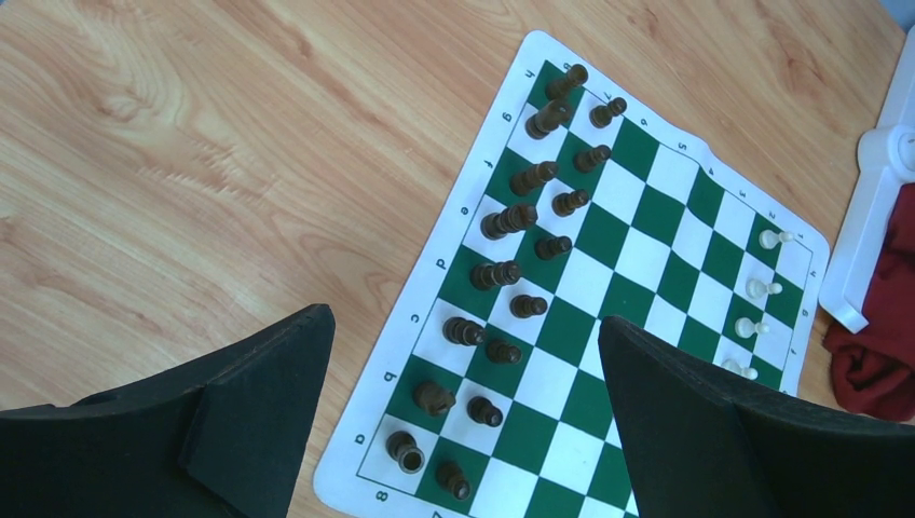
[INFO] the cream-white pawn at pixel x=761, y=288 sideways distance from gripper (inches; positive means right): +9
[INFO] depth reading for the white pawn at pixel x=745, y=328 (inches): 14
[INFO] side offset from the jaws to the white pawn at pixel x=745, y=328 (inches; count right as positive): +9
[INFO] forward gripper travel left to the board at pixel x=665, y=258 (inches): 6
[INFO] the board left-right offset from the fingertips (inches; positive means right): +6
